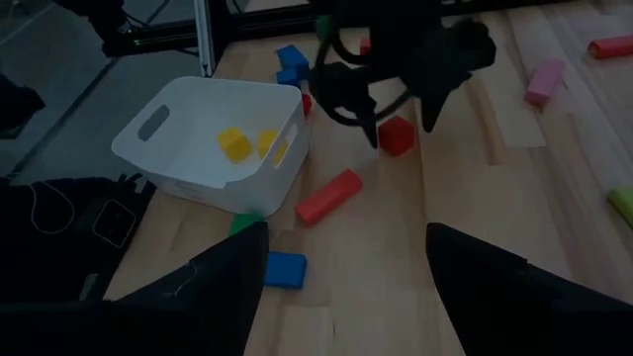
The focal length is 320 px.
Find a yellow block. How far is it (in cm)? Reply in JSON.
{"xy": [233, 142], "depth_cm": 40.1}
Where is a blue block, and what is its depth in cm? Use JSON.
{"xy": [287, 266], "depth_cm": 30.3}
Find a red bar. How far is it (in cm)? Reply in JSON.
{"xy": [343, 187], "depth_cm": 35.0}
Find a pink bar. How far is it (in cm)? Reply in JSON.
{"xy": [548, 74], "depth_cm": 39.9}
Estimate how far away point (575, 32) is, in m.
0.460
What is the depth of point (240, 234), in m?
0.093
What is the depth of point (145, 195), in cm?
40.5
